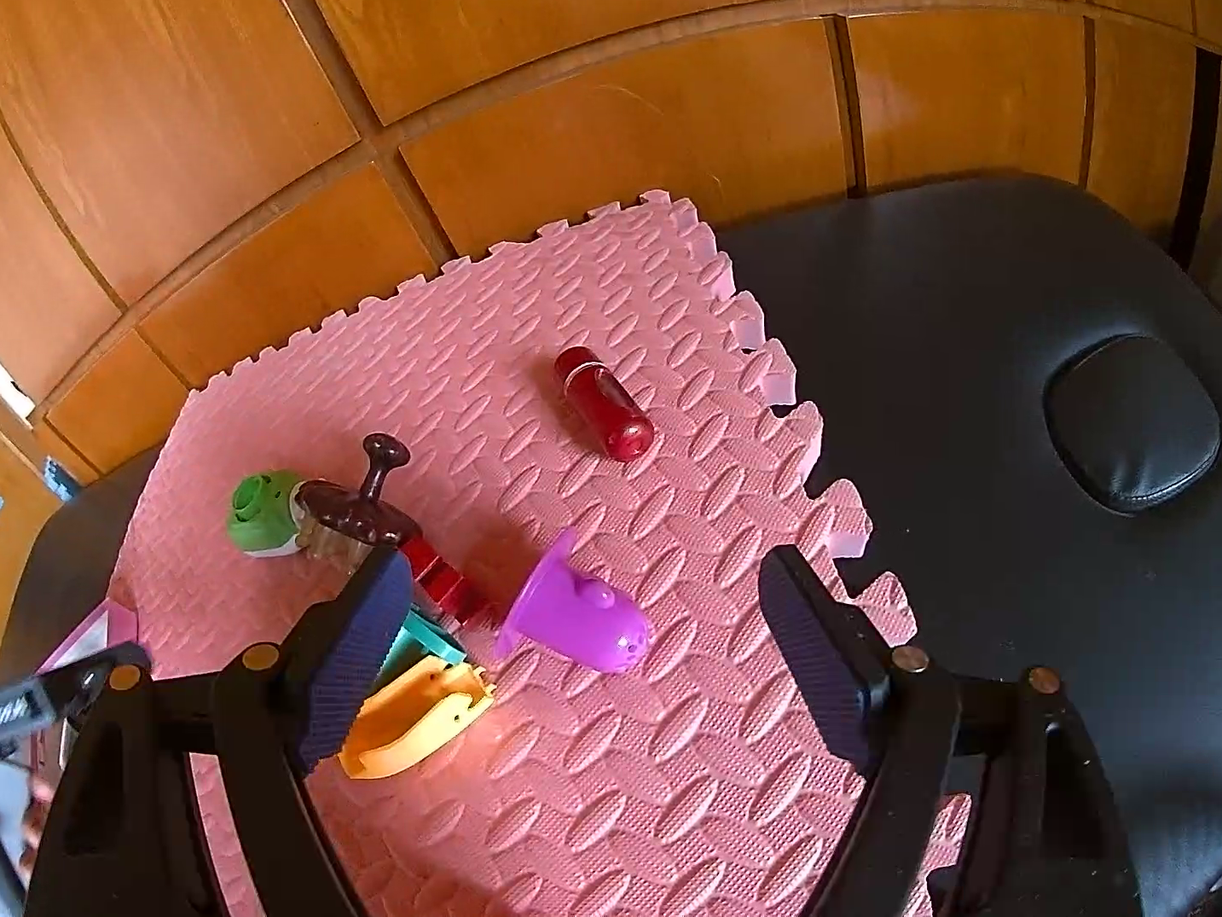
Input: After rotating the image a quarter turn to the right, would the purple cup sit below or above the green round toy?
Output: Below
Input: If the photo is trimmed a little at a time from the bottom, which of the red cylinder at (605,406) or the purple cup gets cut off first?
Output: The purple cup
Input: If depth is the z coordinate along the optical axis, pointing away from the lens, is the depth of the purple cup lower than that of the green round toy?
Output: Yes
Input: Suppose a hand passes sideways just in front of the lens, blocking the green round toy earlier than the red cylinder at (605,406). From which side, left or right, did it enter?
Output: Left
